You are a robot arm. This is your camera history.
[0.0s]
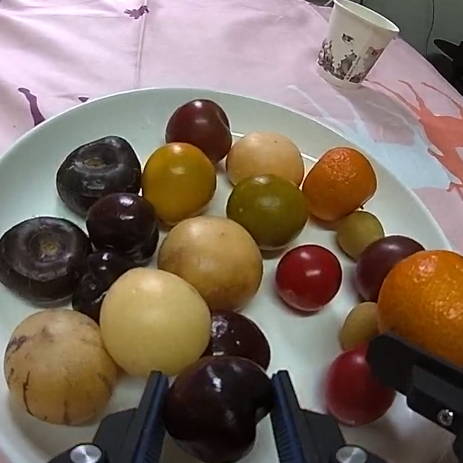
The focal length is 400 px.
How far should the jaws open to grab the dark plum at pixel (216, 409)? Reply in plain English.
Around 0.026 meters, I'd say.

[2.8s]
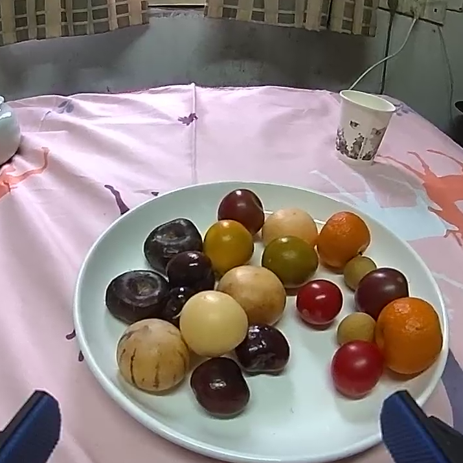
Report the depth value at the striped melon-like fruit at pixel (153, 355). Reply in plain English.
The depth is 0.209 meters.

